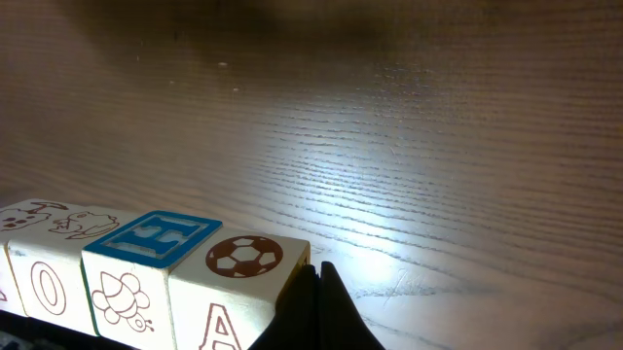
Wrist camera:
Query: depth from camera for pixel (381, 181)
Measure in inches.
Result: Depth: 7.8 inches.
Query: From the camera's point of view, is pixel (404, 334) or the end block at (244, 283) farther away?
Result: Farther: pixel (404, 334)
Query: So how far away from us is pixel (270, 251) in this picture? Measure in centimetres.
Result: I'd say 9.7 centimetres.
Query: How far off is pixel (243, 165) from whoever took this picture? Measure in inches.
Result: Around 8.9 inches.
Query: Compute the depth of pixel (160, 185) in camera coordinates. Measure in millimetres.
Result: Approximately 258 millimetres.
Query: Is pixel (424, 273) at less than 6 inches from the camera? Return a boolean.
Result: false
